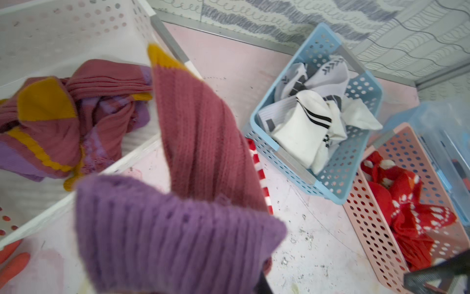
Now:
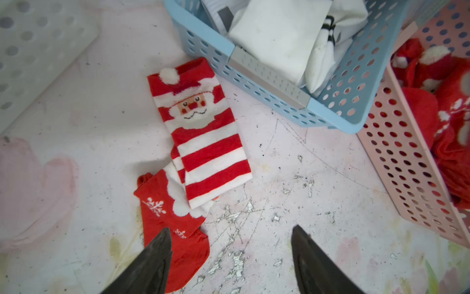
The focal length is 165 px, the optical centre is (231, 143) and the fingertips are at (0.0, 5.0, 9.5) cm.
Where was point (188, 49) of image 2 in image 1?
[245, 135]
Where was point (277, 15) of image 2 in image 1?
[299, 131]
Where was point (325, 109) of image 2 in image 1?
[322, 185]
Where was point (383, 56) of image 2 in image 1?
[356, 160]
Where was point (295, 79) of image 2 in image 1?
[306, 165]
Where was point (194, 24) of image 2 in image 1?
[256, 128]
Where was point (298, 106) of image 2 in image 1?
[308, 182]
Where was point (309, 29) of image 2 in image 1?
[315, 140]
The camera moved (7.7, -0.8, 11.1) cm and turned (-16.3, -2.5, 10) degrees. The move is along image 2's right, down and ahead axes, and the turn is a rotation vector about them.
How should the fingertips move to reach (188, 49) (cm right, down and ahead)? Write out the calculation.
In image 1: (245, 135)
Lens distortion: small
Corrected for the turn = (245, 135) rotated by (16.3, 2.5, -10) degrees = (247, 83)
Parallax in x = 247 - 188 = 59 px
Pixels from centre = 247 - 231 = 16 px
Depth = (focal length · move right - pixels from centre · move ahead) / parallax = (165 · 7.7 - 16 · 11.1) / 59 = (1270.5 - 177.6) / 59 = 1092.9 / 59 = 18.5 cm
Right of the camera ≈ -4.9 cm
Down from the camera ≈ -9.8 cm
Offset = (right, down, depth) - fingertips = (-4.9, -9.8, 18.5) - (0.0, 5.0, 9.5) = (-4.9, -14.8, 9.0) cm
Is that point where the fingertips would close? no
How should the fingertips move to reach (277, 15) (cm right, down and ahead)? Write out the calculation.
In image 1: (299, 131)
Lens distortion: small, but non-square pixels can throw off triangulation
Depth ≈ 15.5 cm
Right of the camera ≈ 4.4 cm
Down from the camera ≈ -11.3 cm
Offset = (right, down, depth) - fingertips = (4.4, -11.3, 15.5) - (0.0, 5.0, 9.5) = (4.4, -16.3, 6.0) cm
Is that point where the fingertips would close? no
